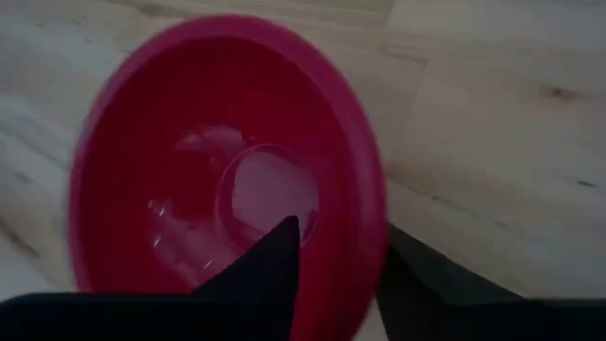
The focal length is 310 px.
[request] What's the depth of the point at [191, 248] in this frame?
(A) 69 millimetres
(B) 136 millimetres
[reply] (B) 136 millimetres
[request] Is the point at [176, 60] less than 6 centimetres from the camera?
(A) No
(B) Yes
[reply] (A) No
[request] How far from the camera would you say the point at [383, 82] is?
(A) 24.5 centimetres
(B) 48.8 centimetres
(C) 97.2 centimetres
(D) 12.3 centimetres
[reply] (D) 12.3 centimetres
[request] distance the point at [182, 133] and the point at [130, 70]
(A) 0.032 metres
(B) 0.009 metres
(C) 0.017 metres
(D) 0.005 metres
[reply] (A) 0.032 metres
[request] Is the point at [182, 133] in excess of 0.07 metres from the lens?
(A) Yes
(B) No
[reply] (A) Yes
